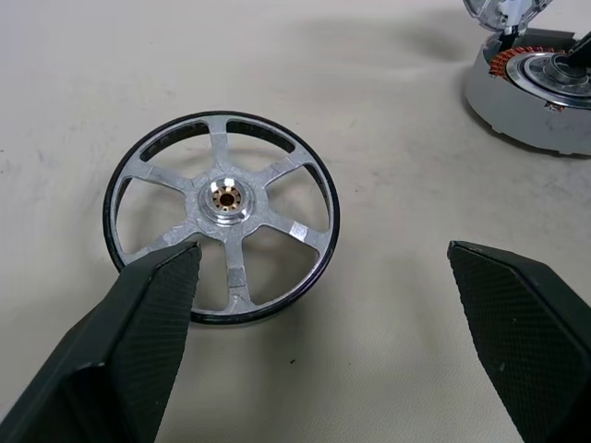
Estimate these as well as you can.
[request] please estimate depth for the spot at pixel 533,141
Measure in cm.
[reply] 18.4
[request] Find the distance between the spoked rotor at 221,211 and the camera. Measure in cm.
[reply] 12.6
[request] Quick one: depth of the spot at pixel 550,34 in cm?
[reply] 21.9
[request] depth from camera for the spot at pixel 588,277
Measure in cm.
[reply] 14.0
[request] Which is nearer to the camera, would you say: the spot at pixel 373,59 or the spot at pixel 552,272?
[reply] spot at pixel 552,272
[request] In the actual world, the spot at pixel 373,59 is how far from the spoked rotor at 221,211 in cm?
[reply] 18.2
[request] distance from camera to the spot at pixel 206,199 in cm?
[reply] 12.7
